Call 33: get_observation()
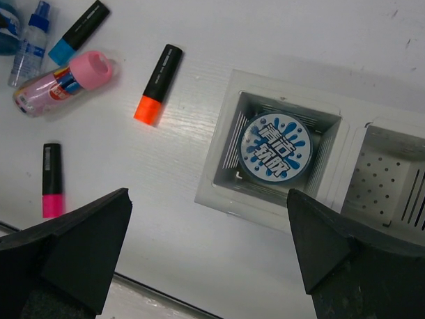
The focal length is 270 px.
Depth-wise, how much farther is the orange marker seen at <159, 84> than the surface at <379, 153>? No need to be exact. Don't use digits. seven centimetres
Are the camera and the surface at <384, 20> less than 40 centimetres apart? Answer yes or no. yes
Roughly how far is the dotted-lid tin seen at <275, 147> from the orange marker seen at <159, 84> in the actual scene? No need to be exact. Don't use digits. nineteen centimetres
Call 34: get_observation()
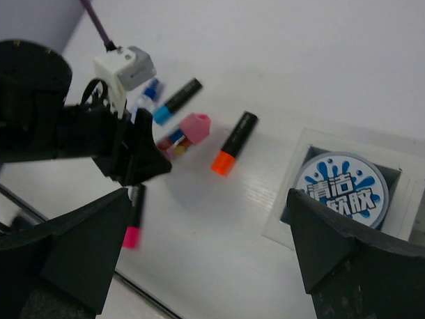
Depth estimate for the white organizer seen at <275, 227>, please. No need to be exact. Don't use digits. twenty-four centimetres
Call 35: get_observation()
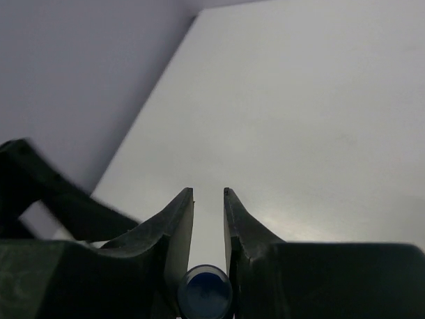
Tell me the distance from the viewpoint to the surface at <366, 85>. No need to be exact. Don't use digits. forty-two centimetres
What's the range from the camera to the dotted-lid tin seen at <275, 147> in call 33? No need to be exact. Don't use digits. twenty-three centimetres
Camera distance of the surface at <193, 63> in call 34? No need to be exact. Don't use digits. fifty-one centimetres
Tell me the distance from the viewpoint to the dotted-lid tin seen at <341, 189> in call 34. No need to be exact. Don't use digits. nineteen centimetres
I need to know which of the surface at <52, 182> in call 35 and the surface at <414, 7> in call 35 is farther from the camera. the surface at <414, 7> in call 35
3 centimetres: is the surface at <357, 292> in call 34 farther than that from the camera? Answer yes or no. yes
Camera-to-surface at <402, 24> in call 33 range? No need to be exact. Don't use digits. twenty-nine centimetres
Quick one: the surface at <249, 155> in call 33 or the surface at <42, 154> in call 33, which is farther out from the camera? the surface at <42, 154> in call 33
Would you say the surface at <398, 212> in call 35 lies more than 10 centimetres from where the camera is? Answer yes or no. yes
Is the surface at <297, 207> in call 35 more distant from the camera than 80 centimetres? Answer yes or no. no
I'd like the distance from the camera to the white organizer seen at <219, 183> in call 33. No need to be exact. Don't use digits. twenty-two centimetres
